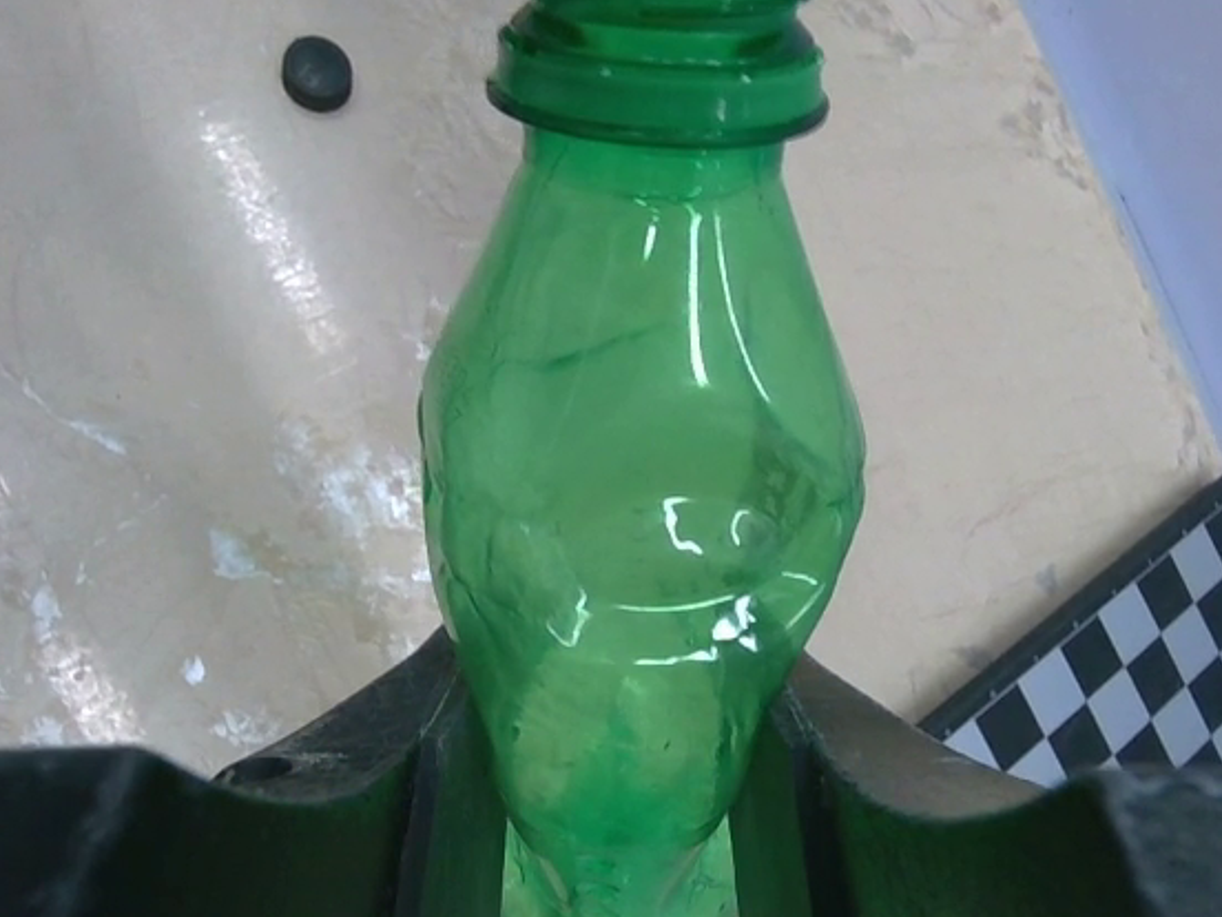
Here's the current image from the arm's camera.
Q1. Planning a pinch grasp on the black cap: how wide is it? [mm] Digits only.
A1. 30

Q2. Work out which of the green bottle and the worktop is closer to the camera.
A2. green bottle

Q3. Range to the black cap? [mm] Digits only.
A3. 378

